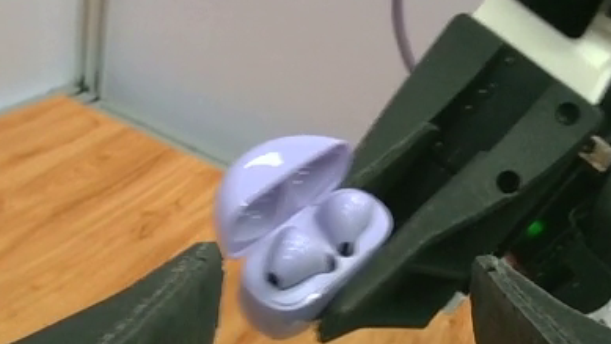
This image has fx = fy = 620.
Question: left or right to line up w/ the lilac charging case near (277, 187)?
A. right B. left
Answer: B

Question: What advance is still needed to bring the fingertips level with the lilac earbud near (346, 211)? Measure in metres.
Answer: 0.017m.

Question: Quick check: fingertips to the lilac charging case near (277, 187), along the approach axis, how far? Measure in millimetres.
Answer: 17mm.

